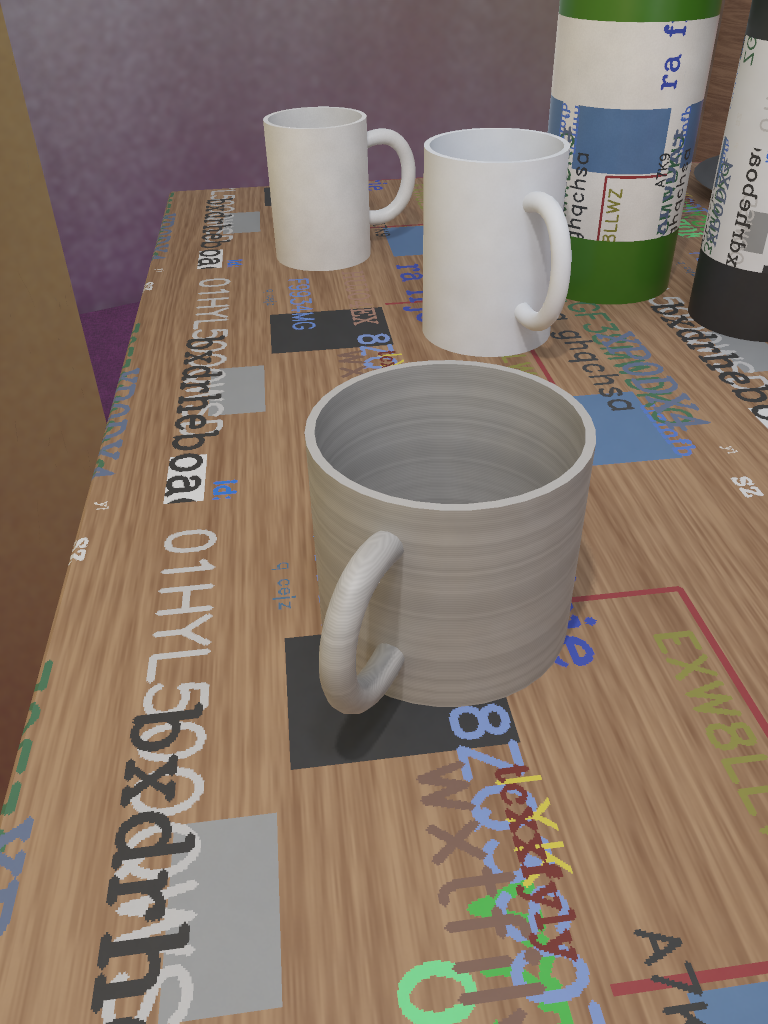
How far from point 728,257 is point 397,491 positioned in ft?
0.898

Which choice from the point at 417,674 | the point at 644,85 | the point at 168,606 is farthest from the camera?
the point at 644,85

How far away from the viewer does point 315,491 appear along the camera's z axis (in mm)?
252

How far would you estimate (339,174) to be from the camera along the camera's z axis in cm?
54.9

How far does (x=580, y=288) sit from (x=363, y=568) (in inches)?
14.52

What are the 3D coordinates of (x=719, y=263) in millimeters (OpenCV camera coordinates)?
(191, -141, 473)

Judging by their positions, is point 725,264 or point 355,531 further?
point 725,264

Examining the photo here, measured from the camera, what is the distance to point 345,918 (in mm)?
215

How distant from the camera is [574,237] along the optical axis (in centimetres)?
51.2

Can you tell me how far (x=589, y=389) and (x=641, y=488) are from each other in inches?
3.59

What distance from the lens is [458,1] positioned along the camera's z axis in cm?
293.2

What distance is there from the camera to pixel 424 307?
486mm

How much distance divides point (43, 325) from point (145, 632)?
487mm

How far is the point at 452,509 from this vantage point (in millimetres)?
223

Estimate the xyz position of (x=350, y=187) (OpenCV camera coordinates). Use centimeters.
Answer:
(-2.2, -21.8, 55.9)

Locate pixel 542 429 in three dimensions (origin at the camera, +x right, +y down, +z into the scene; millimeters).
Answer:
(55, -28, 287)

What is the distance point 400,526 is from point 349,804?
0.273 feet

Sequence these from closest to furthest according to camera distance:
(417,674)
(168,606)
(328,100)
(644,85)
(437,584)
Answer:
(437,584), (417,674), (168,606), (644,85), (328,100)

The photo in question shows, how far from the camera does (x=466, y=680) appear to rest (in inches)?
10.34

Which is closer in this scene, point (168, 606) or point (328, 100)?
point (168, 606)

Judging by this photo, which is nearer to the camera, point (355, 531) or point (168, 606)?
point (355, 531)

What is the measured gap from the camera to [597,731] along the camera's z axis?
26.1cm

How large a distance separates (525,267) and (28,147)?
1.600ft
